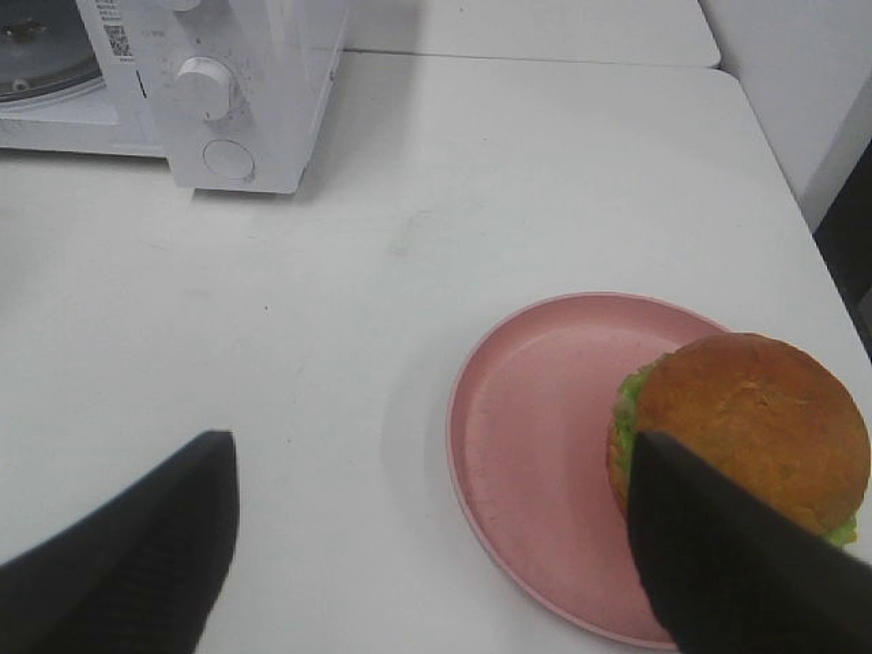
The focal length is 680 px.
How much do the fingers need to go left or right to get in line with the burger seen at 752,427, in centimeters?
Looks like 12.9 cm right.
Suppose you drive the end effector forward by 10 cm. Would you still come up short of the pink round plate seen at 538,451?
Yep
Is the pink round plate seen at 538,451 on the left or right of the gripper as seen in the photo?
It's right for the pink round plate seen at 538,451.
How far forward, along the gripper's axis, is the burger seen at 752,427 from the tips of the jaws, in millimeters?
Looks like 135 mm.
